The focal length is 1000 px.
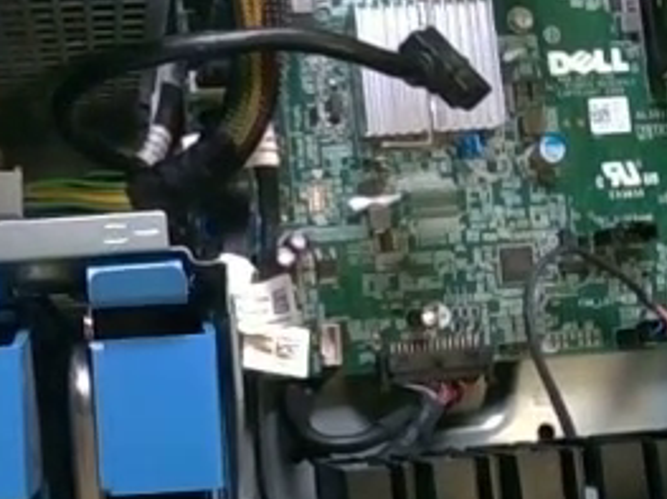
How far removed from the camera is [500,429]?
339mm

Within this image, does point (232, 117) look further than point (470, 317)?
No

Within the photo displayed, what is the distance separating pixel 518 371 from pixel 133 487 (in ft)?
0.66

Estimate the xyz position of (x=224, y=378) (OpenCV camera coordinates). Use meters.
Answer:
(-0.019, 0.023, 0.173)

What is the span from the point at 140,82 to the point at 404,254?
0.10 metres

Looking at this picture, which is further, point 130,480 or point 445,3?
point 445,3

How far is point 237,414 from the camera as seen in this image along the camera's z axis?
170 mm

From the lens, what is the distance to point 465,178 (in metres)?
0.33

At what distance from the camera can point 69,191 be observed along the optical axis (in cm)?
23.0

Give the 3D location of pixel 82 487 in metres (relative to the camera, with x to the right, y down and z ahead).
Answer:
(-0.043, 0.041, 0.167)

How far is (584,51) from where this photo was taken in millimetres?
344

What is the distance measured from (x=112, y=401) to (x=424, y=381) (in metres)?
0.17

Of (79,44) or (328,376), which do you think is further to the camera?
(328,376)

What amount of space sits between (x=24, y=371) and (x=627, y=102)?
0.24 meters

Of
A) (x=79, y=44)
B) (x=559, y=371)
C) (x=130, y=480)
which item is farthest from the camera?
(x=559, y=371)

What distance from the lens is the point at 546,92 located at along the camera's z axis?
1.115 feet

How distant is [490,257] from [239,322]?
110 mm

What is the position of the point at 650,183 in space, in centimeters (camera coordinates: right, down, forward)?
(10.0, -2.1, 34.3)

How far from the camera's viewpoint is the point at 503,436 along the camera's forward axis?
339mm

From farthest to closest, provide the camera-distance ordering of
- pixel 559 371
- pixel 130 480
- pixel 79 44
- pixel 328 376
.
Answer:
pixel 559 371 → pixel 328 376 → pixel 79 44 → pixel 130 480

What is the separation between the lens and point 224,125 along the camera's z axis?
0.24 m

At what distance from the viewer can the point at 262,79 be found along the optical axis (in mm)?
240

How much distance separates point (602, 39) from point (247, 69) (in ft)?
0.50
